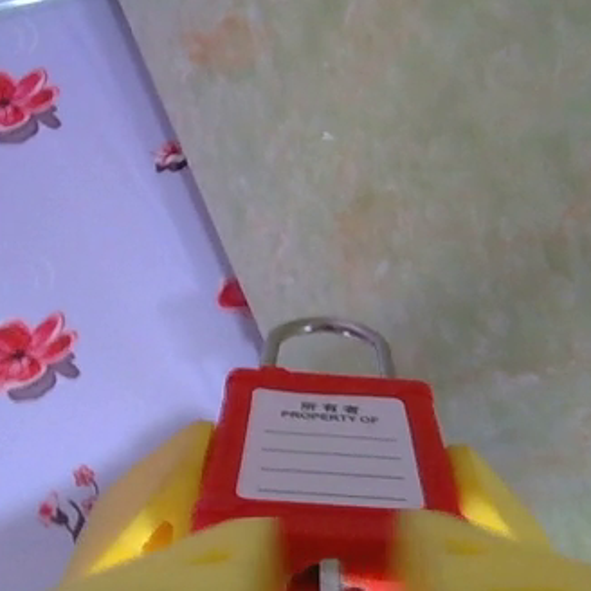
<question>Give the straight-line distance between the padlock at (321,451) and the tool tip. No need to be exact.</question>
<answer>I estimate 2 centimetres.</answer>
